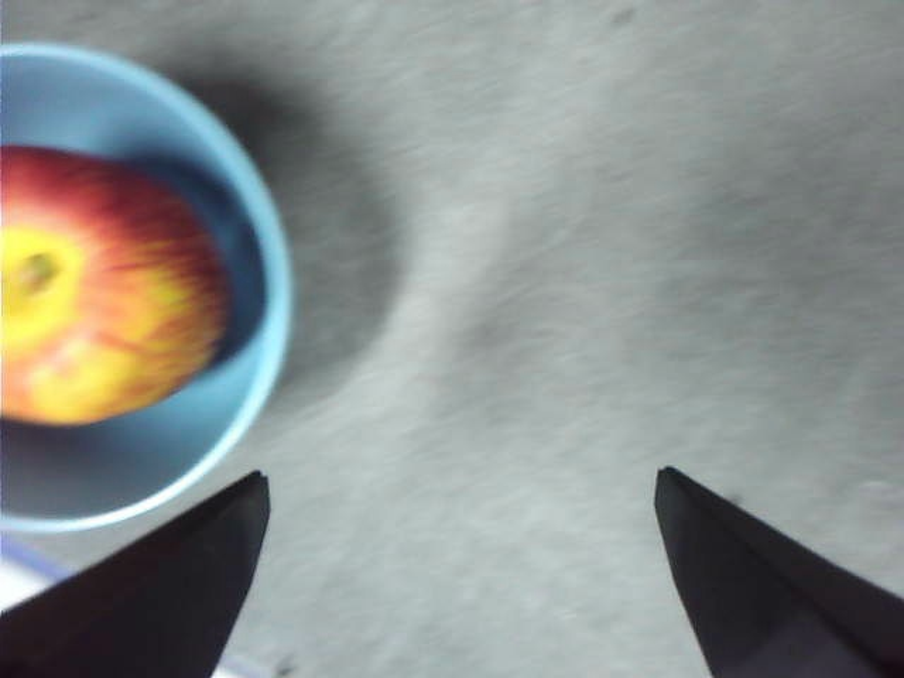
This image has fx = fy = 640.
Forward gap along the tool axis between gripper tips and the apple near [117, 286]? 0.038 m
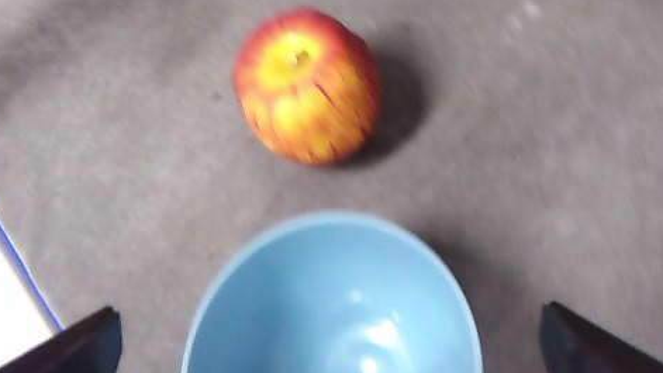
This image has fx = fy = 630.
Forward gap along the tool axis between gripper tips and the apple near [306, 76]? 0.186 m
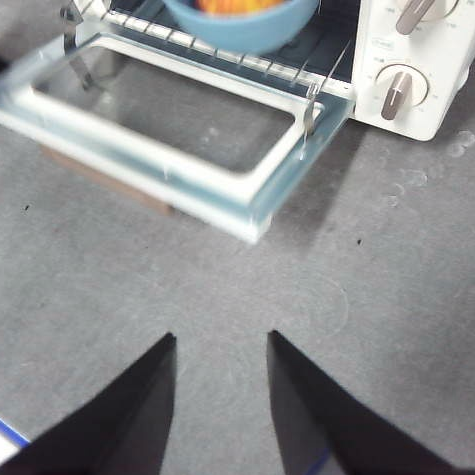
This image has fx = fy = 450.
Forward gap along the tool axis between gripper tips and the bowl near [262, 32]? 0.210 m
